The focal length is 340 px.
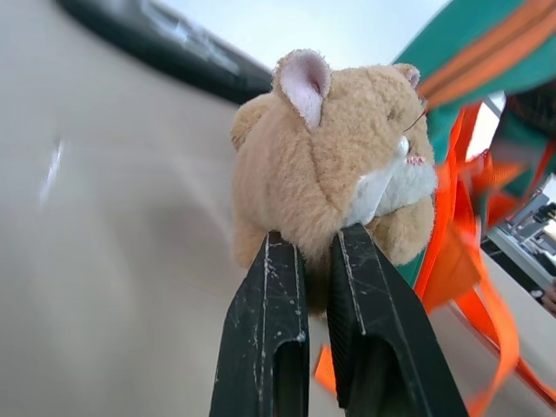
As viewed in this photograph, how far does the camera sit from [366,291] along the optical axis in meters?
0.064

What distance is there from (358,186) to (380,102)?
0.027m

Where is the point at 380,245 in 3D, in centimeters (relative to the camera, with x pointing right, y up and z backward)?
(3.1, -1.1, -10.3)

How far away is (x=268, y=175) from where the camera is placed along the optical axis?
8.9 centimetres

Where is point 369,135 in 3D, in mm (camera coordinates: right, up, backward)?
(23, 19, -87)

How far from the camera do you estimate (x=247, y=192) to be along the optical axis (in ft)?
0.314

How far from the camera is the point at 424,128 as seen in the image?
0.101m

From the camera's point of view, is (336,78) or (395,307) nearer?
(395,307)

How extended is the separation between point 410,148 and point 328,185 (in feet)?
0.106

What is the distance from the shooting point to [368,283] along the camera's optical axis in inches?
2.56

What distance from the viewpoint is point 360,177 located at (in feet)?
0.267

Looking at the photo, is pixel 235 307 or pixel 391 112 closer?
pixel 235 307

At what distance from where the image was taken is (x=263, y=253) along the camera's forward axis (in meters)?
0.076

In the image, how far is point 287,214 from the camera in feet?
0.268

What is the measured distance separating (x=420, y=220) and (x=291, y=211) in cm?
5.1

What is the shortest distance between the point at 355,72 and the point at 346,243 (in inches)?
1.96

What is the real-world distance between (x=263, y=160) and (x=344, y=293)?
0.042 meters

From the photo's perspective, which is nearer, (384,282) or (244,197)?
(384,282)

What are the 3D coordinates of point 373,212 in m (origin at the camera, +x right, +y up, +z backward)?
(0.025, -0.001, -0.090)

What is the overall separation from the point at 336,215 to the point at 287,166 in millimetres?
18

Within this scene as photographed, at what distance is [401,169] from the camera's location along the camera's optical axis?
9.5 centimetres
